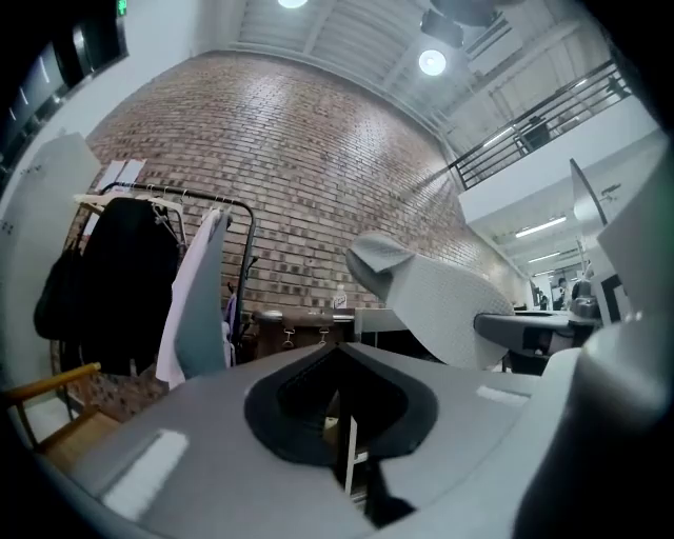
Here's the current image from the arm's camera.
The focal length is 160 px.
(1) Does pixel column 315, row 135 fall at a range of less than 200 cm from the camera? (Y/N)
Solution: Y
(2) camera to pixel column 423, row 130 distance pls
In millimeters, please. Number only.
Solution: 2946
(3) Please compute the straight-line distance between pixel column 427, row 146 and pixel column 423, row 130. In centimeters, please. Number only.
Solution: 108.2
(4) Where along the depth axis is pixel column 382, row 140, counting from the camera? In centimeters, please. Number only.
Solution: 177.9
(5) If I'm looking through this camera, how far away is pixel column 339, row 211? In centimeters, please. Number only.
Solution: 114.7
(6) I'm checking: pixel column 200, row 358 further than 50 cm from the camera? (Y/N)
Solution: N
